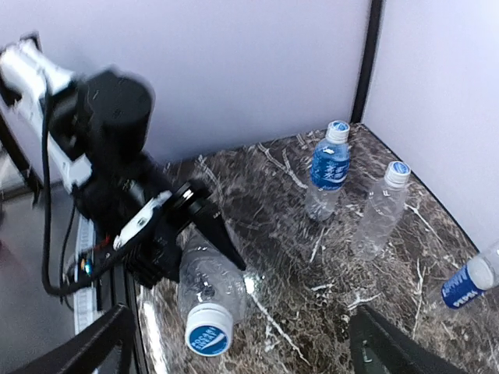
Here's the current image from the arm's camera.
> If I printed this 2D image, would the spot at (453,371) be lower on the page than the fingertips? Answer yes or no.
Yes.
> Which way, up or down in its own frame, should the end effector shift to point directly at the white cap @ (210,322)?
Down.
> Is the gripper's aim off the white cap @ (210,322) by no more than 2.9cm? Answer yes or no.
No.
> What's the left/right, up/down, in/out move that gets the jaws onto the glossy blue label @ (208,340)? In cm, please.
2.2cm left; 6.3cm down; 3.0cm forward.
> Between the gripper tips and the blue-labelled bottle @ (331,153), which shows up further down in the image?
The gripper tips.
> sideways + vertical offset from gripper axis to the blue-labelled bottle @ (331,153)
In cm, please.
14.2cm right; 4.0cm down.
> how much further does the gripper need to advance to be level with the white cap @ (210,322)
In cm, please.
Roughly 3.6cm.
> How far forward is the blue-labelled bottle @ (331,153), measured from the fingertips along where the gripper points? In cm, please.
Roughly 33.1cm.
